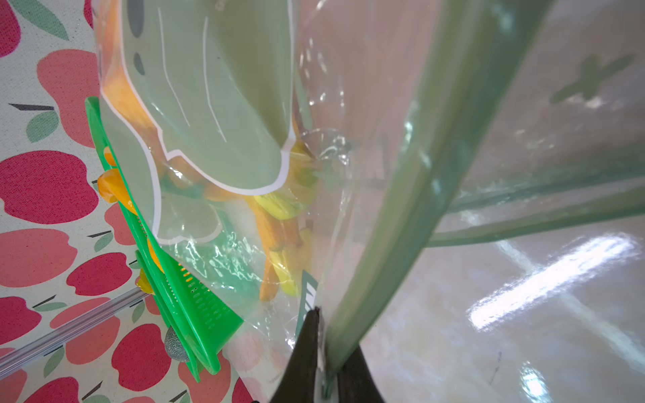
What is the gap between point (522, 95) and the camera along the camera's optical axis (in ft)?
0.30

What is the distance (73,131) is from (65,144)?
0.03 meters

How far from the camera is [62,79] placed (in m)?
0.39

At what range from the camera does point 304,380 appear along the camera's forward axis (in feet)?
0.20

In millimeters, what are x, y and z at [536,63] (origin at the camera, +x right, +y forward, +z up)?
(82, 86, 47)

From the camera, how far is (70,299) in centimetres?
66.3

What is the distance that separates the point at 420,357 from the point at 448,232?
106 millimetres

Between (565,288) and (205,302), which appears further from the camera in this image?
(205,302)

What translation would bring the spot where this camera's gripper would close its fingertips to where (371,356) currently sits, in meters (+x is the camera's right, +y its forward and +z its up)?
(0.047, 0.121, -0.092)

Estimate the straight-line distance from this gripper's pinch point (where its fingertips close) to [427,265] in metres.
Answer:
0.08

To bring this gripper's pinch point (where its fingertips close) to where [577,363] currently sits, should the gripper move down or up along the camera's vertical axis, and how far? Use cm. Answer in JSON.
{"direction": "down", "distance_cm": 2.4}

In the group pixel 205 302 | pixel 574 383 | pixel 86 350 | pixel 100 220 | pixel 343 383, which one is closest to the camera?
pixel 343 383

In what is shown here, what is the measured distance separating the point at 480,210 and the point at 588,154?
0.136ft

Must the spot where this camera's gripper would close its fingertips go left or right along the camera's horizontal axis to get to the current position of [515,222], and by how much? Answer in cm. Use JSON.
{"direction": "right", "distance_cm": 9.1}

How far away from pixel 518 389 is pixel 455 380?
0.04 metres

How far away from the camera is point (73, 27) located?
358 mm

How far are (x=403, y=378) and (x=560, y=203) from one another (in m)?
0.18

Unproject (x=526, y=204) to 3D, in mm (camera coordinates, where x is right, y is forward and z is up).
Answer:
(92, 101, -3)

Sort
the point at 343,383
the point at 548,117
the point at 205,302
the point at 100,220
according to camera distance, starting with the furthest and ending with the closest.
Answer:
the point at 100,220 > the point at 205,302 > the point at 548,117 > the point at 343,383

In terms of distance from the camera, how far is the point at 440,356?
0.528 feet

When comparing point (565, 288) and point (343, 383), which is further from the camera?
point (565, 288)

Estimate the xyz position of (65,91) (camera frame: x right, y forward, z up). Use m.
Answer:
(-0.453, 0.398, 0.173)

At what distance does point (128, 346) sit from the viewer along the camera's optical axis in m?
0.74

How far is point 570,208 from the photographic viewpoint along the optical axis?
0.303 ft

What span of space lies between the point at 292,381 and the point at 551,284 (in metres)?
0.12

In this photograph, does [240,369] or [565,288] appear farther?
[240,369]

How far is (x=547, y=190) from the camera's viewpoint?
0.312 ft
